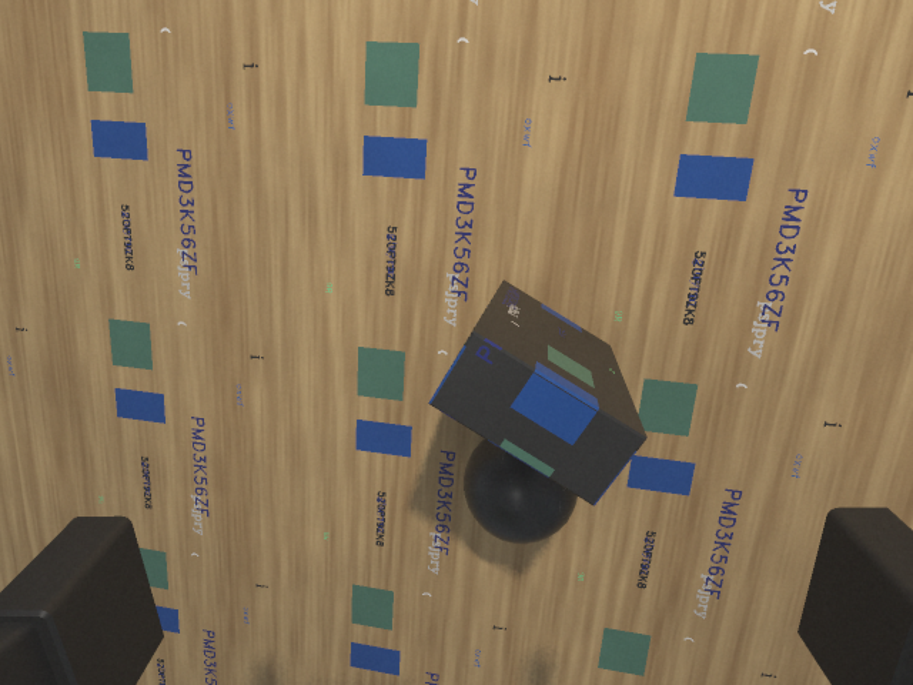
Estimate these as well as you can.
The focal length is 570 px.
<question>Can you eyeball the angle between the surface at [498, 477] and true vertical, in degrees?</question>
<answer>53</answer>
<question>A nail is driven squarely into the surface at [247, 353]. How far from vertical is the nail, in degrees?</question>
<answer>0</answer>
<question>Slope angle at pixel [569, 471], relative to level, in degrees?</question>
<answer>0</answer>
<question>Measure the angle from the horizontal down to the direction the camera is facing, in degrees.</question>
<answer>73</answer>
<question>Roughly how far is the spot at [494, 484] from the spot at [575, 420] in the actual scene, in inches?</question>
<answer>3.7</answer>
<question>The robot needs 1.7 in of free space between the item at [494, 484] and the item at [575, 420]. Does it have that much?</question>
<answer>no</answer>
